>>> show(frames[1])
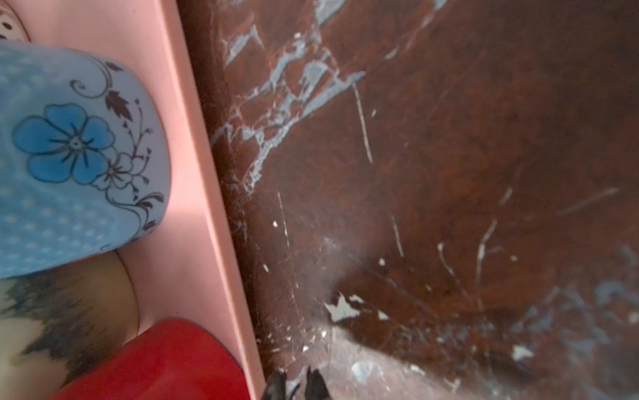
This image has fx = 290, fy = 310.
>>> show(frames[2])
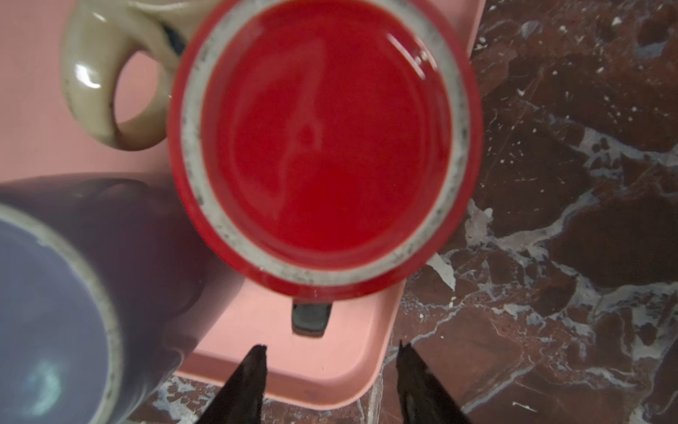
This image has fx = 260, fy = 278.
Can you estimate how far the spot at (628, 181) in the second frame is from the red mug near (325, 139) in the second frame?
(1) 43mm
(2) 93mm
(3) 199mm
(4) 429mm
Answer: (3)
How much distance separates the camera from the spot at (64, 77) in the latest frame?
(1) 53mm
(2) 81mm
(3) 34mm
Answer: (2)
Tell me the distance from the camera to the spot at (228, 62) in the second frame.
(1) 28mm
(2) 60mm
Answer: (2)
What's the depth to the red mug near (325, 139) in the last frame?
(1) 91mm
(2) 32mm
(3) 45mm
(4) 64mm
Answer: (4)
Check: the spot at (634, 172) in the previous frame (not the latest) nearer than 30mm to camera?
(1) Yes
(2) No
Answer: (2)
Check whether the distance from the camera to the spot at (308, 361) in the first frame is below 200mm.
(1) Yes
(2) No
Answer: (1)
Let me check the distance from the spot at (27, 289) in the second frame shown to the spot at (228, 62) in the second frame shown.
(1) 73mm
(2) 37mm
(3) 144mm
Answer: (1)
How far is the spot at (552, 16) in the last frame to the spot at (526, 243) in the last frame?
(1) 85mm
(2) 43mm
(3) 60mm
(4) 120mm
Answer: (4)
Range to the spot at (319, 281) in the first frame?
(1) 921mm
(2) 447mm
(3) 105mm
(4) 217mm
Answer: (3)
